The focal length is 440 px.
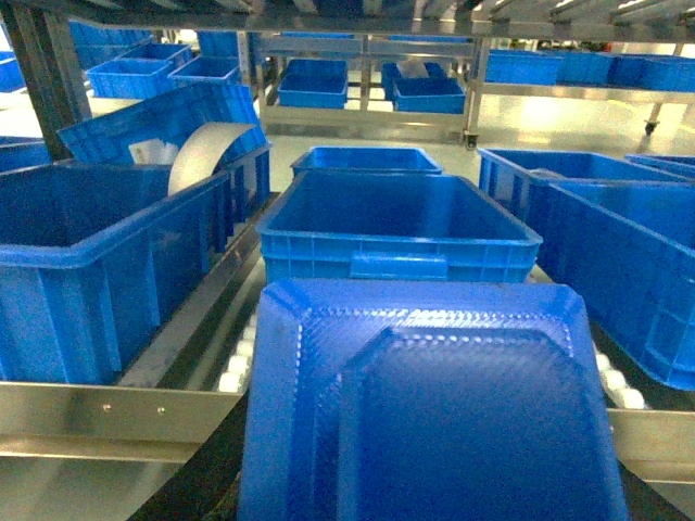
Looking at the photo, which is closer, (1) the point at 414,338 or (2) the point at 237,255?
(1) the point at 414,338

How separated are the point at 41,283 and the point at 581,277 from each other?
2.337 feet

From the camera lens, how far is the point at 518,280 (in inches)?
19.84

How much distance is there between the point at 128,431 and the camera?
18.44 inches

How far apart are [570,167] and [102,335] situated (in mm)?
1268

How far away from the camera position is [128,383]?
0.45 m

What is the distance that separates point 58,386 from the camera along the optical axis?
0.44 m

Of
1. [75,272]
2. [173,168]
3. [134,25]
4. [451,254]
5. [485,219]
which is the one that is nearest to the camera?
[75,272]

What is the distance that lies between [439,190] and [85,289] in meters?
0.64

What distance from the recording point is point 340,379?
7.3 centimetres

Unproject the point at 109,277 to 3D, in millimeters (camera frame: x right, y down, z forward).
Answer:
(-253, 6, 448)

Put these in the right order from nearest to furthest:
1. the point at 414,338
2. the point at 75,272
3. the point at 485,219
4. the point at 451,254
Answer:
the point at 414,338 < the point at 75,272 < the point at 451,254 < the point at 485,219

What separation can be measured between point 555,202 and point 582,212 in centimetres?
10.6

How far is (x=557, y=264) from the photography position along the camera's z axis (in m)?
0.79

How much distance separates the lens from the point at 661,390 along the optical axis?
0.54 meters

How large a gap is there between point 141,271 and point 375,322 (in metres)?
0.51

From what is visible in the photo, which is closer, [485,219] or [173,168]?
[485,219]

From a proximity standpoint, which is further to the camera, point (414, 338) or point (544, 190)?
point (544, 190)

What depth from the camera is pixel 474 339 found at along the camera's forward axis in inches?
3.03

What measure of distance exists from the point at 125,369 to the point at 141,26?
2.991 feet

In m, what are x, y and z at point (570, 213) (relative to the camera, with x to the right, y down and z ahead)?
(0.360, -0.098, 0.740)

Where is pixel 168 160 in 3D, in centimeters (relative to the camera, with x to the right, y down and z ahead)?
(-38.0, -22.5, 88.5)

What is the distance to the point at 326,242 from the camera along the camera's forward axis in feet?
1.55
